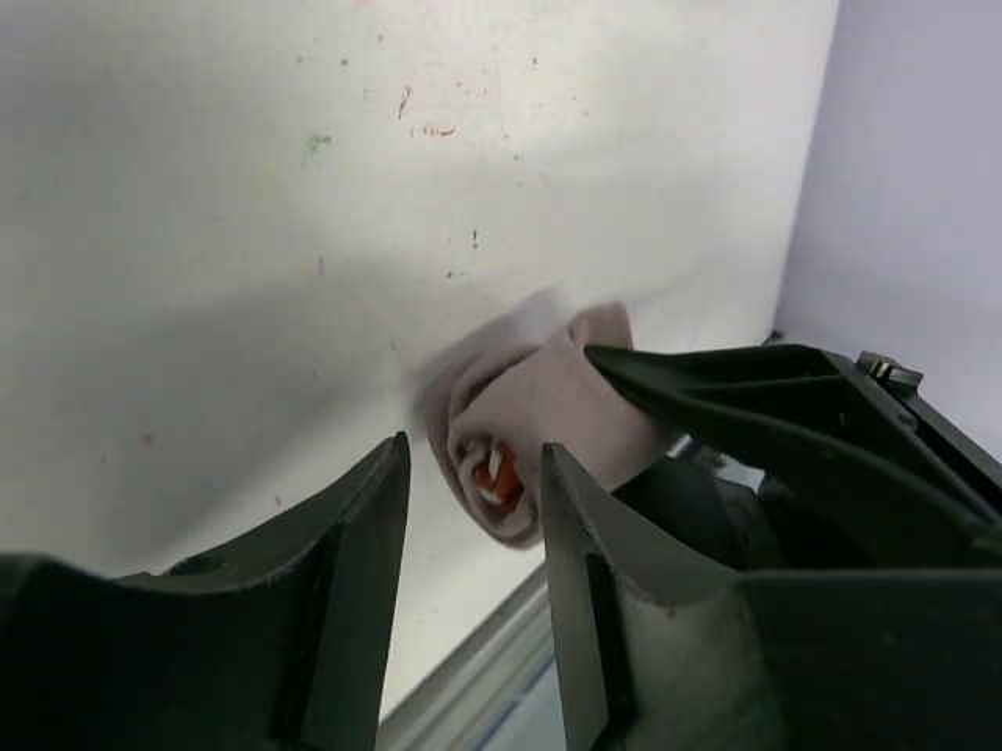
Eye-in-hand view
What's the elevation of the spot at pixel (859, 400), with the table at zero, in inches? Its height is 4.7 in.
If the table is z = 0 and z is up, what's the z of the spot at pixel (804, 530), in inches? Its height is 4.5 in.
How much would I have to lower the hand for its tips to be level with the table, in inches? I'd estimate 1.9 in.
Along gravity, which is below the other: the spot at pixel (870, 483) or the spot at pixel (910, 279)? The spot at pixel (910, 279) is lower.
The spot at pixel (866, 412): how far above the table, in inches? It's 4.8 in up.
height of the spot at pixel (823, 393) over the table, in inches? Its height is 4.3 in.
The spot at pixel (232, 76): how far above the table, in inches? It's 0.0 in up.
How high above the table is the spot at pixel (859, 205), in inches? It's 1.7 in up.
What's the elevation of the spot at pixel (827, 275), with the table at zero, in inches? Its height is 1.2 in.
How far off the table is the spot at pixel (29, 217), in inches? It's 0.0 in up.
